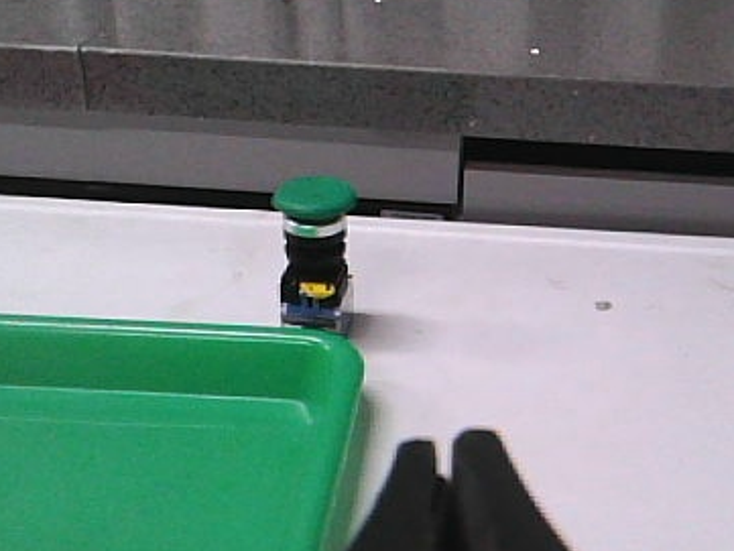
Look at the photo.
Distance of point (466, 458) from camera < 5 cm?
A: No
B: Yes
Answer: A
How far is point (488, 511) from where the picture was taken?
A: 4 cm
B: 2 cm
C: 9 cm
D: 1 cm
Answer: C
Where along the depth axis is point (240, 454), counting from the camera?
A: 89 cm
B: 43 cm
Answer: B
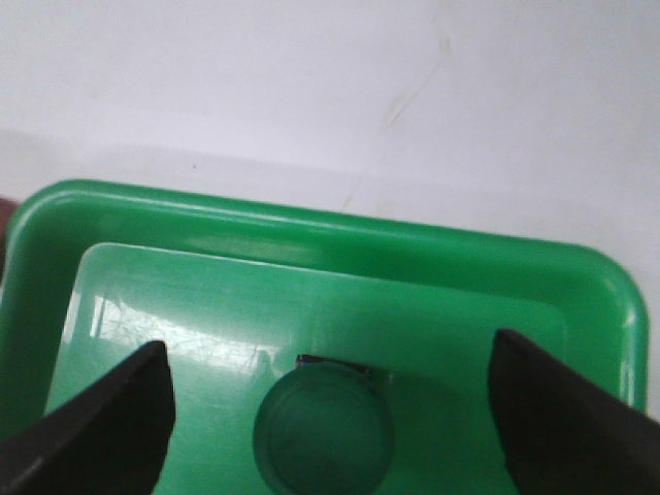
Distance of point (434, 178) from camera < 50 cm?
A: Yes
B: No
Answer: A
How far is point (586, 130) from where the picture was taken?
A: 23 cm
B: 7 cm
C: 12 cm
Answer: A
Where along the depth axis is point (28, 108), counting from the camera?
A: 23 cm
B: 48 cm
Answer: A
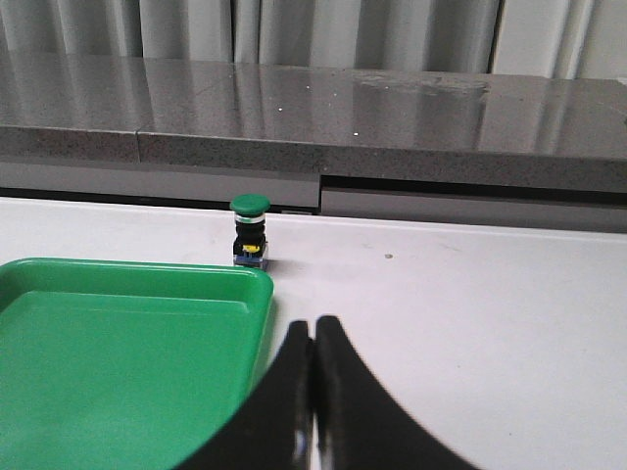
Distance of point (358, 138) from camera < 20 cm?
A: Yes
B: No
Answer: B
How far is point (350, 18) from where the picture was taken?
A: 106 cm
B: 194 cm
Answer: A
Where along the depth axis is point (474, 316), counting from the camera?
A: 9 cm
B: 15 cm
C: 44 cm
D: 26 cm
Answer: C
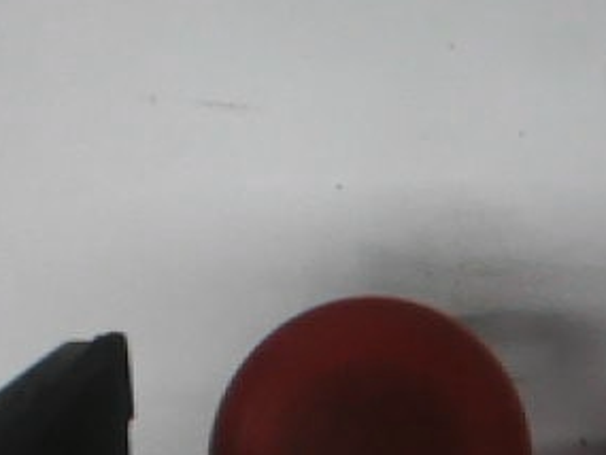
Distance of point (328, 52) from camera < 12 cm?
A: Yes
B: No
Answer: B
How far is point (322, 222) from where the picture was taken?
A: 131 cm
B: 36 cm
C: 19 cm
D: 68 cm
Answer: C
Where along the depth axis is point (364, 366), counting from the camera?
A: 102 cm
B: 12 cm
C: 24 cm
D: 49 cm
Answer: B
